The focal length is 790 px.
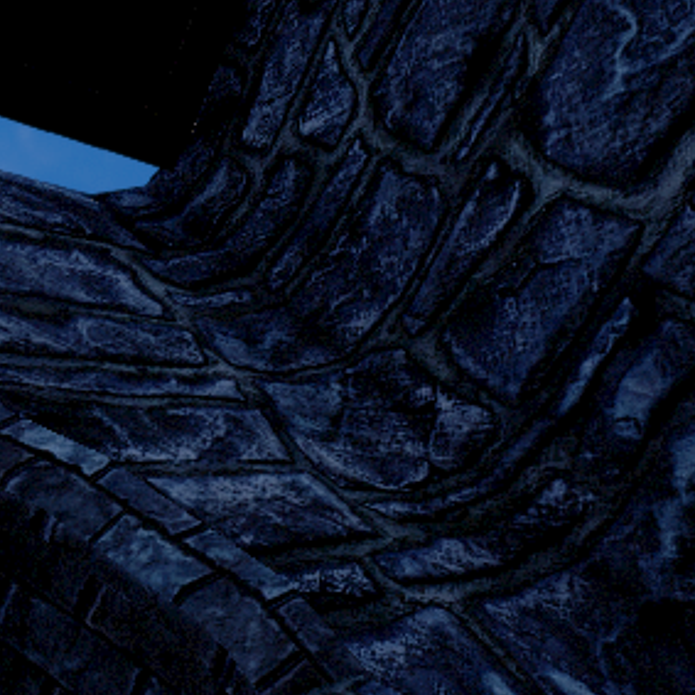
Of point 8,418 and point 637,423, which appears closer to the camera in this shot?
point 8,418

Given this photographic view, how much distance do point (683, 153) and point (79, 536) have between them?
2143 mm

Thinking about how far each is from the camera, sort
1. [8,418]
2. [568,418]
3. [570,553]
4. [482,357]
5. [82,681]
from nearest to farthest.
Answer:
[82,681] → [8,418] → [570,553] → [568,418] → [482,357]

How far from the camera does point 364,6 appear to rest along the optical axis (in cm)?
349

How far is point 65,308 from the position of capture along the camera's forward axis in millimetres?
2589

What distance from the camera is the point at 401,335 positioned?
3146mm

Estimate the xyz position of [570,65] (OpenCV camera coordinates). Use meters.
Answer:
(0.73, -0.92, 2.88)

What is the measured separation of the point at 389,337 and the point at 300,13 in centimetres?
159

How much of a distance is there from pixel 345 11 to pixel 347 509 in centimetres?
227

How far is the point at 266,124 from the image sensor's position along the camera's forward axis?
3803 millimetres

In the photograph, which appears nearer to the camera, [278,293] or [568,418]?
[568,418]

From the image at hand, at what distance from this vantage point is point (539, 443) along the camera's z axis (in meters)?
2.74

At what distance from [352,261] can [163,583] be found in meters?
2.15

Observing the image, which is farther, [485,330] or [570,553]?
[485,330]

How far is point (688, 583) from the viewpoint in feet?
7.80

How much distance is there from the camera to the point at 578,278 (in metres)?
2.77

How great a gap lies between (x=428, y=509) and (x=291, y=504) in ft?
1.97

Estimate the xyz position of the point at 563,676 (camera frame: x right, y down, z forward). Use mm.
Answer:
(564, 876, 2044)

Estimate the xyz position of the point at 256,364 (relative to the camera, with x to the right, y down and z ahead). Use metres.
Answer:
(-0.36, 0.08, 2.99)

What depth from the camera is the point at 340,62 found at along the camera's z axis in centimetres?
355

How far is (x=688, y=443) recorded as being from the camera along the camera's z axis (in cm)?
249

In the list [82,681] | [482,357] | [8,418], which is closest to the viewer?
[82,681]

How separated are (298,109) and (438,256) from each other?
1.07 metres
